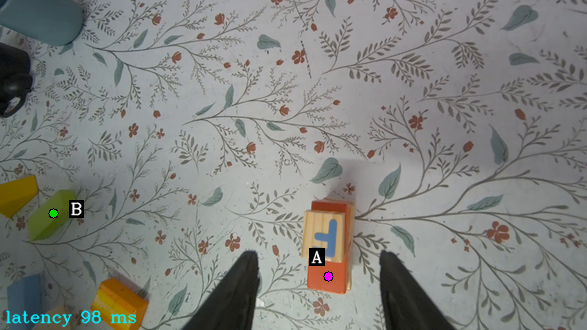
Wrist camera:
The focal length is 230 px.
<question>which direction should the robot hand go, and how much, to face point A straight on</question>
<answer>right 0.9 cm / down 7.7 cm</answer>
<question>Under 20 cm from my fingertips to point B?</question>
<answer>no</answer>
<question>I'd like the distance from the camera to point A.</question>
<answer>17.0 cm</answer>
